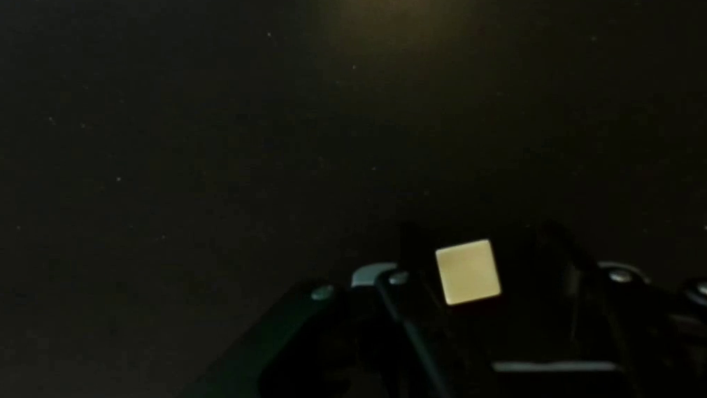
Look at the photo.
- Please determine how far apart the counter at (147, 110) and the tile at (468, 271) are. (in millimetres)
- It comes to 128 millimetres.
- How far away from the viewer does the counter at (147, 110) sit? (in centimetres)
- It's 19.1 centimetres away.
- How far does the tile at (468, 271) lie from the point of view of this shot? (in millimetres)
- Somewhere near 173 millimetres.
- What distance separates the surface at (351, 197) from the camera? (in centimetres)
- It's roughly 18.1 centimetres from the lens.
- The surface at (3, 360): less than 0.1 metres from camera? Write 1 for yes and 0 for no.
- 0
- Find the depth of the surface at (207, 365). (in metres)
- Somewhere near 0.182 metres.
